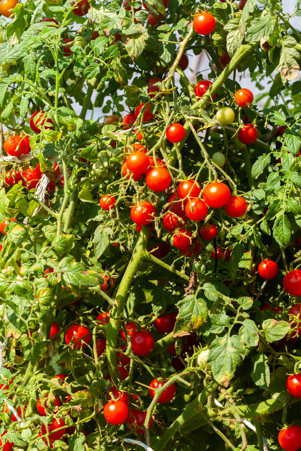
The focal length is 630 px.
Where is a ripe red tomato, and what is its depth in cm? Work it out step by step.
Position in the image: (216, 195)
Edges: (202, 195), (230, 195)
Size in the image = 230 - 202 = 28 px
Actual size ≈ 2.8 cm
Distance from the camera = focal length * actual size / size in the image = 630 * 2.8 / 28 = 63.0 cm
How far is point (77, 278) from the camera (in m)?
0.593
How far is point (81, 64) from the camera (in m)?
0.705
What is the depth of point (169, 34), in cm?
74.9
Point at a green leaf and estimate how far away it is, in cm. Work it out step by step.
Position in the image: (225, 357)
Edges: (219, 383), (232, 335)
Size in the image = sqrt((232 - 219)^2 + (383 - 335)^2) = 50 px
Actual size ≈ 5.1 cm
Distance from the camera = focal length * actual size / size in the image = 630 * 5.1 / 50 = 64.3 cm
